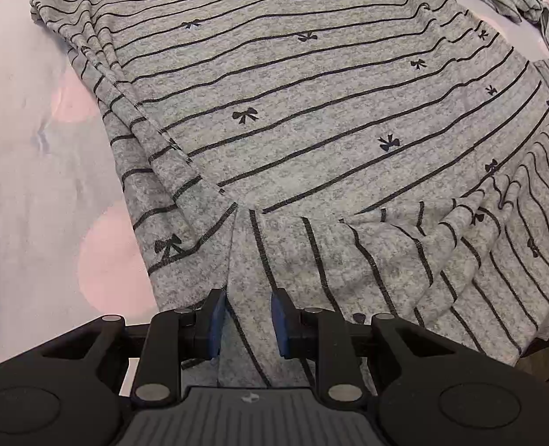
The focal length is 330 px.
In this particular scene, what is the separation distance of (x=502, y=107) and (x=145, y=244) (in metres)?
0.34

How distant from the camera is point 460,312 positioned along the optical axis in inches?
7.21

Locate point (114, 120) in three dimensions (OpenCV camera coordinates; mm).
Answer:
(-110, -72, 200)

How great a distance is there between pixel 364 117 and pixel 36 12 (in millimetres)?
364

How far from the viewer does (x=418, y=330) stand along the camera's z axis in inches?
3.41

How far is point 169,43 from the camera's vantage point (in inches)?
9.37

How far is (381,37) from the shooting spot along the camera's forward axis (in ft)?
0.88

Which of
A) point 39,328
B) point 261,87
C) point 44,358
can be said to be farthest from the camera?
point 261,87

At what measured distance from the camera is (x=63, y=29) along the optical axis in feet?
0.73

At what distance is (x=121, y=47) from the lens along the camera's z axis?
23.4cm

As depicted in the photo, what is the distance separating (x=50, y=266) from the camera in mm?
170

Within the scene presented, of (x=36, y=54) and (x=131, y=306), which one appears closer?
(x=131, y=306)

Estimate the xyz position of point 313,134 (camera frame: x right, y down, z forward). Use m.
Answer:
(0.027, -0.060, 0.217)

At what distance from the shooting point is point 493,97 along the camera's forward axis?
261mm

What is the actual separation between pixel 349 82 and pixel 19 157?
0.27 meters

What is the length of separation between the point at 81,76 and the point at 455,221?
30.5 cm

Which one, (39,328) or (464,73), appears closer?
(39,328)

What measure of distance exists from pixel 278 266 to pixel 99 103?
0.587 feet

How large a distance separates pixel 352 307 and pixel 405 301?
0.03 m

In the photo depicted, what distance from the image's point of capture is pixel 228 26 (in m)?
0.25

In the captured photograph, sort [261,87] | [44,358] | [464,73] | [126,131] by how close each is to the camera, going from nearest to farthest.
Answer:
[44,358] → [126,131] → [261,87] → [464,73]

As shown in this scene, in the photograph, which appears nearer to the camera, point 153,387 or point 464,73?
point 153,387

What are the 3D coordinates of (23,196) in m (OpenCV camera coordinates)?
(-0.177, -0.019, 0.182)
